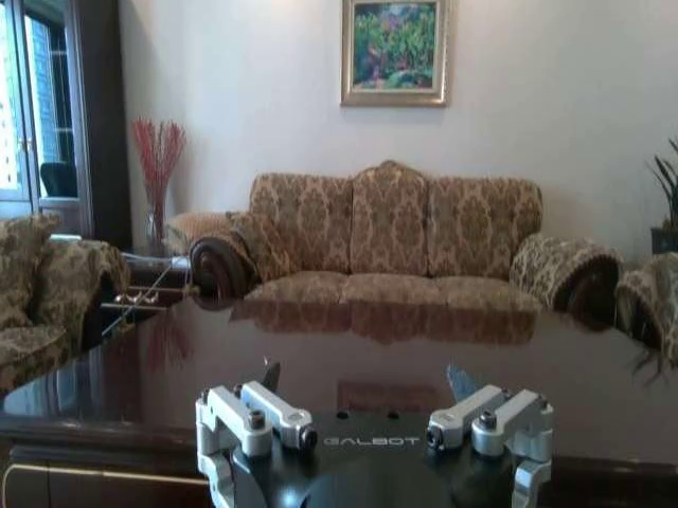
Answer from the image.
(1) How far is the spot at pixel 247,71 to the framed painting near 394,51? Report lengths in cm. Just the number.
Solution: 117.4
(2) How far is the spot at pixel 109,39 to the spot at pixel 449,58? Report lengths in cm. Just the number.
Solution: 265.5
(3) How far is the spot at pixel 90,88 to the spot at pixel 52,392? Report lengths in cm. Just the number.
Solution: 247.0
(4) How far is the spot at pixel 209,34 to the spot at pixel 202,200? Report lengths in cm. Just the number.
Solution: 100.6
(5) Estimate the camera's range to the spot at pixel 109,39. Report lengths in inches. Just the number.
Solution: 106.0
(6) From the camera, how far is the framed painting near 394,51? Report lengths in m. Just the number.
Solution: 2.633
